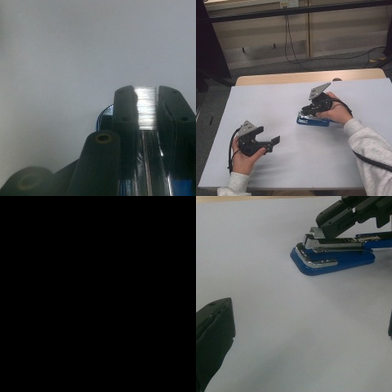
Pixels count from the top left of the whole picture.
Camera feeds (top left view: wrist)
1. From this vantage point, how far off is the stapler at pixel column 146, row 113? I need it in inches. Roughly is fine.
Approx. 4 inches
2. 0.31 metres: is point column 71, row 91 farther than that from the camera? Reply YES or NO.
NO
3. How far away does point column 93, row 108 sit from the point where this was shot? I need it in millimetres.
Approx. 165 millimetres
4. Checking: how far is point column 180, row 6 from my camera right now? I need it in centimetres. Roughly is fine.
Approx. 22 centimetres
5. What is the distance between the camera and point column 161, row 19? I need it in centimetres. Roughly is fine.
Approx. 21 centimetres
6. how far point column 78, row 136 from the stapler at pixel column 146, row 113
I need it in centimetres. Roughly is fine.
Approx. 7 centimetres
